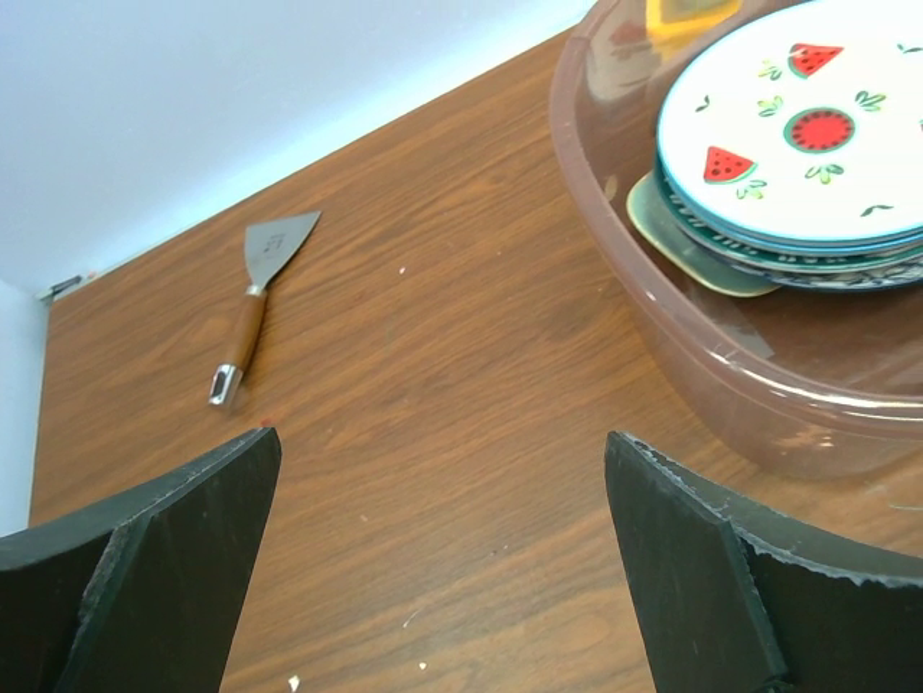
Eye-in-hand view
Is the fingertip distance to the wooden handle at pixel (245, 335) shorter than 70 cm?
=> yes
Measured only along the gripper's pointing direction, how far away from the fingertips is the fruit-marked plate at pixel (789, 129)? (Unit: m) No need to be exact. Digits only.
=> 0.27
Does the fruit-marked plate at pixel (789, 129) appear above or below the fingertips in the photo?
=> above
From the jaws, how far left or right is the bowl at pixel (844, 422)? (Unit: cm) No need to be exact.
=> 14 to the right
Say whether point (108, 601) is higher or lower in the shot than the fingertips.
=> lower
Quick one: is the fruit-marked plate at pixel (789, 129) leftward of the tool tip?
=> no
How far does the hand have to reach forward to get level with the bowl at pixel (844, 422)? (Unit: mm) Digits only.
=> 28
